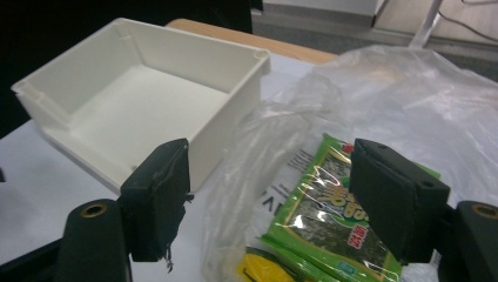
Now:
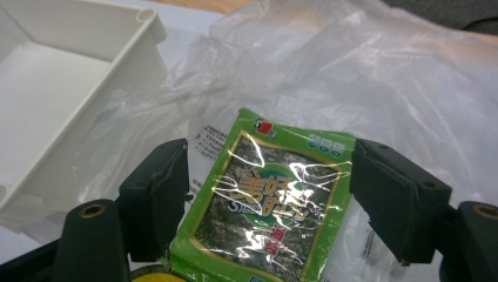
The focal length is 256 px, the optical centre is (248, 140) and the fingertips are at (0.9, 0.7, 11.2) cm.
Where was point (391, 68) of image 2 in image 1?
[463, 112]
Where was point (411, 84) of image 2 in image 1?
[477, 127]
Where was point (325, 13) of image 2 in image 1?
[403, 68]
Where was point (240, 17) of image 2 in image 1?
[336, 63]
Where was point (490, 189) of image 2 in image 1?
out of view
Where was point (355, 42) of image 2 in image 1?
[432, 91]
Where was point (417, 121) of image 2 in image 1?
[483, 155]
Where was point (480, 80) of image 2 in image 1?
out of view
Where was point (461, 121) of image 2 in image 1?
out of view
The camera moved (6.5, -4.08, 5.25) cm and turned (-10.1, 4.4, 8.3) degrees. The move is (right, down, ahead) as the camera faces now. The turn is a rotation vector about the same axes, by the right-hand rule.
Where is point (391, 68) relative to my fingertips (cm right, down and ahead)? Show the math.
Match in image 1: (463, 112)
Lens distortion: small
Without the rotation = (463, 112) rotated by (10.1, -4.4, -8.3) degrees = (431, 39)
Shift in x = 431 - 391 = 40 px
Pixels from centre = 431 - 248 = 183 px
Depth = (focal length * move right - pixels from centre * move ahead) / shift = (256 * 6.5 - 183 * 5.25) / 40 = (1664 - 960.75) / 40 = 703.25 / 40 = 17.6 cm
Right of the camera = (x - centre x) * depth / focal length = (391 - 248) * 17.6 / 256 = 9.8 cm
Down from the camera = (y - centre y) * depth / focal length = (68 - 140) * 17.6 / 256 = -5.0 cm
Offset = (right, down, depth) - fingertips = (9.8, -5.0, 17.6) - (0.9, 0.7, 11.2) = (8.9, -5.7, 6.4) cm
If I closed now, would that point be between the fingertips? no
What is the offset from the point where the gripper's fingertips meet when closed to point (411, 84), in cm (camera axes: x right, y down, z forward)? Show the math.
Match in image 1: (477, 127)
Lens distortion: small
Without the rotation = (477, 127) rotated by (10.1, -4.4, -8.3) degrees = (444, 52)
Shift in x = 444 - 411 = 33 px
Pixels from centre = 444 - 248 = 196 px
Depth = (focal length * move right - pixels from centre * move ahead) / shift = (256 * 6.5 - 196 * 5.25) / 33 = (1664 - 1029) / 33 = 635 / 33 = 19.2 cm
Right of the camera ≈ 12.4 cm
Down from the camera ≈ -4.3 cm
Offset = (right, down, depth) - fingertips = (12.4, -4.3, 19.2) - (0.9, 0.7, 11.2) = (11.5, -5.0, 8.0) cm
If I closed now, would that point be between the fingertips? no
